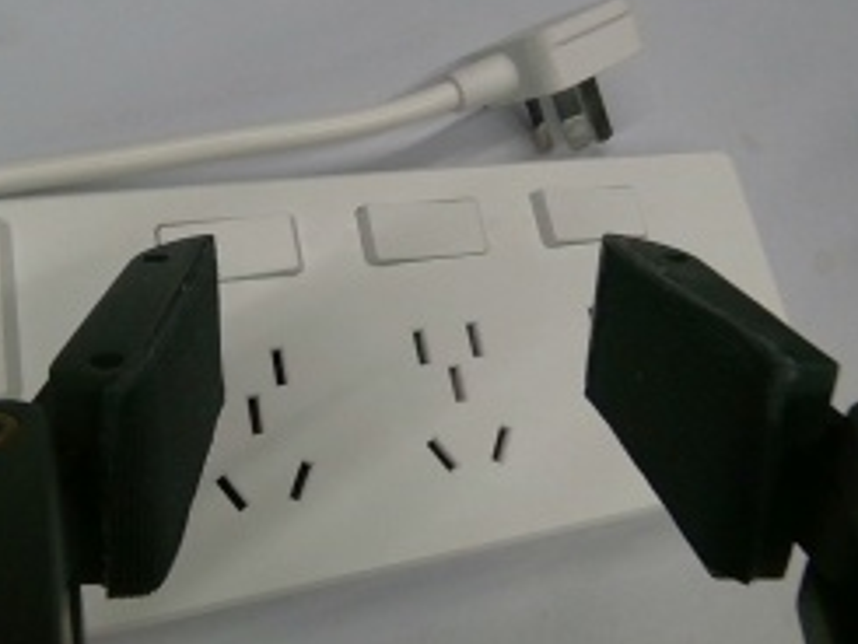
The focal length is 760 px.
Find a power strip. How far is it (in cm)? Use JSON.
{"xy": [414, 446], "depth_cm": 15.5}
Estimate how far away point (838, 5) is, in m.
0.266
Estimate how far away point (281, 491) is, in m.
0.147
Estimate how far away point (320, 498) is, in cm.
14.8
